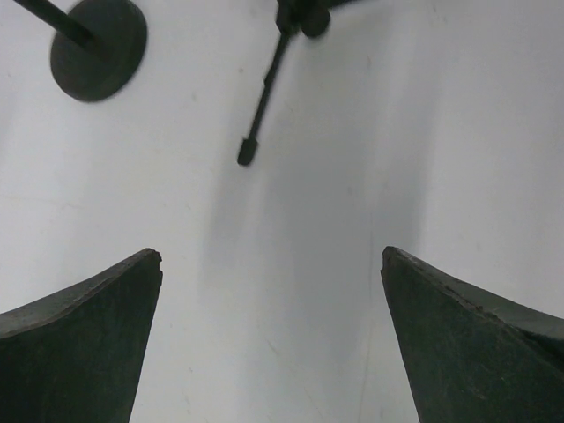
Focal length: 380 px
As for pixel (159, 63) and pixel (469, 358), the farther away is pixel (159, 63).
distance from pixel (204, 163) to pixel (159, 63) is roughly 11.2 centimetres
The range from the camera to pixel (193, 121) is 32.4 centimetres.
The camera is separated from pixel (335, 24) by 29.7 centimetres.
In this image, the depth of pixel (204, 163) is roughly 31.5 centimetres.
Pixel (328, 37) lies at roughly 29.7 centimetres from the camera.
